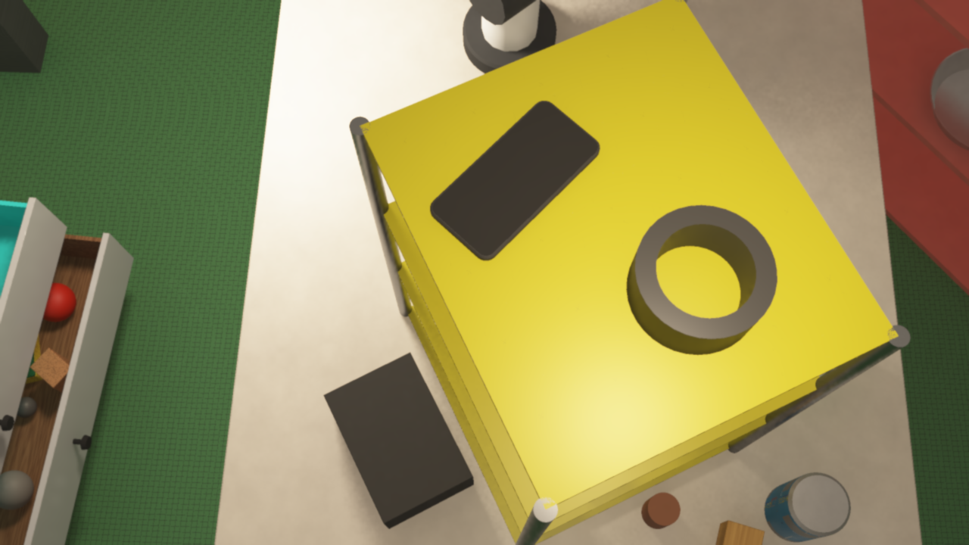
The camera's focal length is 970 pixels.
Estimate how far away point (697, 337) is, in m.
0.721
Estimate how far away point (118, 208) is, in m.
2.169
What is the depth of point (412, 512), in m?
1.206
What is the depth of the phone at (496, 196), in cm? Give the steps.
Physical size: about 14.4 cm
Edges: (455, 237), (573, 121)
Size in pixels = sqrt((573 - 455)^2 + (237 - 121)^2) = 165 px
Distance = focal length * physical size / size in pixels = 970 * 14.4 / 165 = 84.7 cm
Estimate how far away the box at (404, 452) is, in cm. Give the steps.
Physical size: about 18.4 cm
Edges: (365, 374), (431, 506)
Size in pixels = sqrt((431 - 365)^2 + (506 - 374)^2) = 148 px
Distance = focal length * physical size / size in pixels = 970 * 18.4 / 148 = 120.6 cm
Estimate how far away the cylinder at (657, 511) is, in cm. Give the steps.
Physical size: about 4.9 cm
Edges: (643, 519), (678, 501)
Size in pixels = sqrt((678 - 643)^2 + (519 - 501)^2) = 39 px
Distance = focal length * physical size / size in pixels = 970 * 4.9 / 39 = 121.9 cm
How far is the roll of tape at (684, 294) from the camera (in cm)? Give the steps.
Physical size: about 11.7 cm
Edges: (647, 334), (751, 224)
Size in pixels = sqrt((751 - 647)^2 + (334 - 224)^2) = 151 px
Distance = focal length * physical size / size in pixels = 970 * 11.7 / 151 = 75.2 cm
